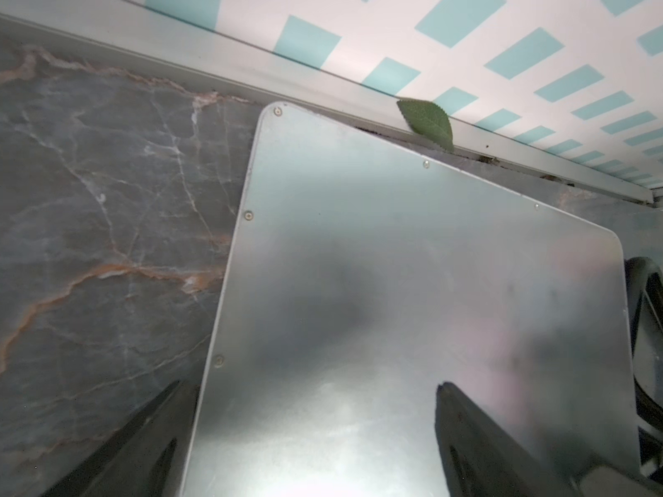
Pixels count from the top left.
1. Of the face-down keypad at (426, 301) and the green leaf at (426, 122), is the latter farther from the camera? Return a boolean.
true
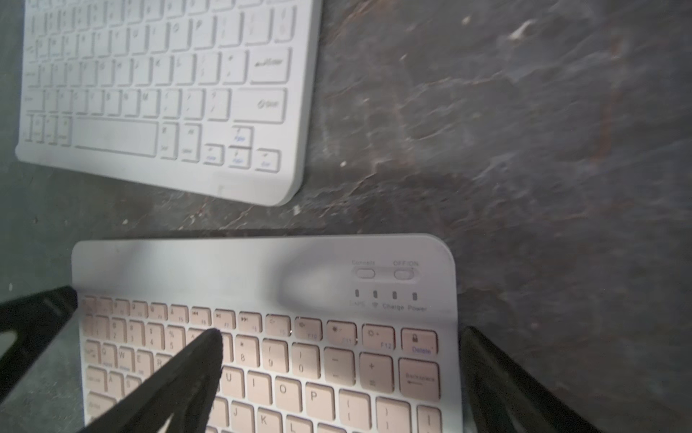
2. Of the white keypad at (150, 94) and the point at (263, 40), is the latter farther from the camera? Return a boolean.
false
